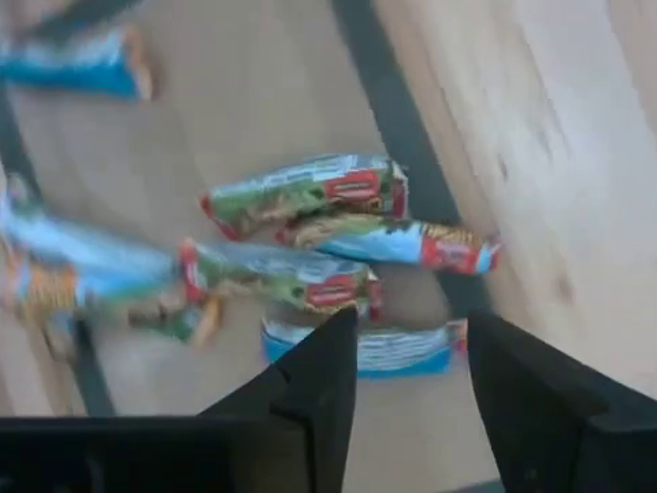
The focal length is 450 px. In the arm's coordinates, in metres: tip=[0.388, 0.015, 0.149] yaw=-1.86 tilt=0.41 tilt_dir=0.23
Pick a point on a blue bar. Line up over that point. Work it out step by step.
Blue bar: at (370, 347)
Where the gripper would land: (446, 278)
Offset right in the picture ~ -0.041 m
Offset up in the picture ~ -0.038 m
Picture right, in the arm's axes = (cos(yaw), sin(yaw)) = (cos(-1.86), sin(-1.86)) = (-0.285, -0.958)
Picture up, in the arm's axes = (-sin(yaw), cos(yaw)) = (0.958, -0.285)
Move = offset right * picture right + offset up * picture up = -0.041 * (-0.285, -0.958) + (-0.038) * (0.958, -0.285) = (-0.025, 0.050) m
New position = tip + move = (0.388, 0.015) + (-0.025, 0.050) = (0.363, 0.065) m
Length of the move = sqrt((-0.025)**2 + 0.050**2) = 0.056 m
Lined up already (within 0.02 m)? 0.056 >= 0.02, so no
